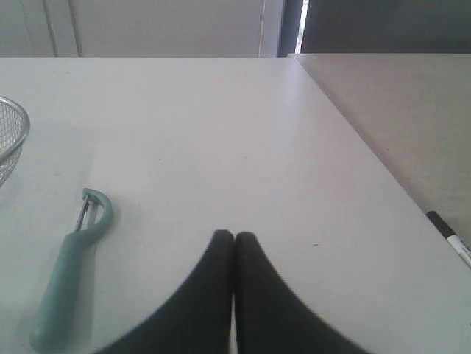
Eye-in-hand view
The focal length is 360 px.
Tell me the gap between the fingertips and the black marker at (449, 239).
My estimate: 28.0 cm.
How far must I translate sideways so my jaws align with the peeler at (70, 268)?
Something like 12.1 cm left.
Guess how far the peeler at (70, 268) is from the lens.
27.1 cm or so.
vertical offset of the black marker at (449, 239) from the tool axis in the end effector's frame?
Go 10.4 cm down.
